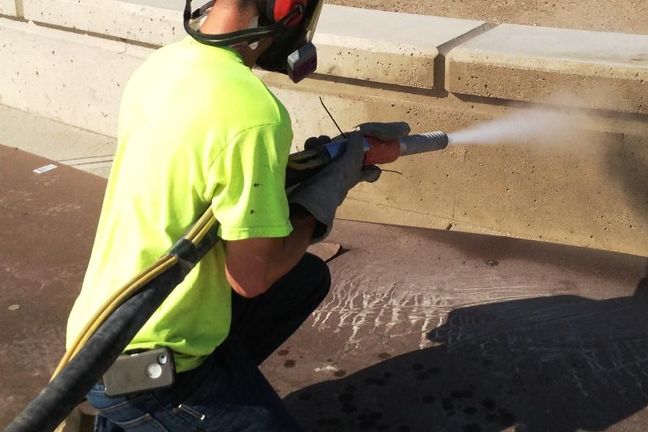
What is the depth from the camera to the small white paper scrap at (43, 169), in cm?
490.2
